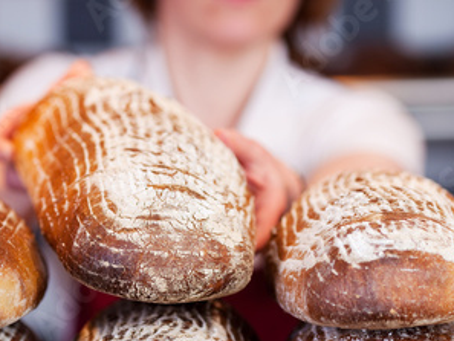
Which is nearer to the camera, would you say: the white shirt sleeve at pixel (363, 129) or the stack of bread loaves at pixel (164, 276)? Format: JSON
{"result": "stack of bread loaves"}
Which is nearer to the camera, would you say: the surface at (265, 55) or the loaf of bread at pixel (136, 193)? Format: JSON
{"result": "loaf of bread at pixel (136, 193)"}
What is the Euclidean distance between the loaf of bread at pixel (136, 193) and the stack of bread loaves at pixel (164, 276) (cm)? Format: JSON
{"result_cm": 6.8}
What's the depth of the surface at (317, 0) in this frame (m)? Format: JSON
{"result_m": 1.508}
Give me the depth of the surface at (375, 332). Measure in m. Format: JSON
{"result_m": 0.845}
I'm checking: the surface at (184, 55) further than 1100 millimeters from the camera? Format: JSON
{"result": true}
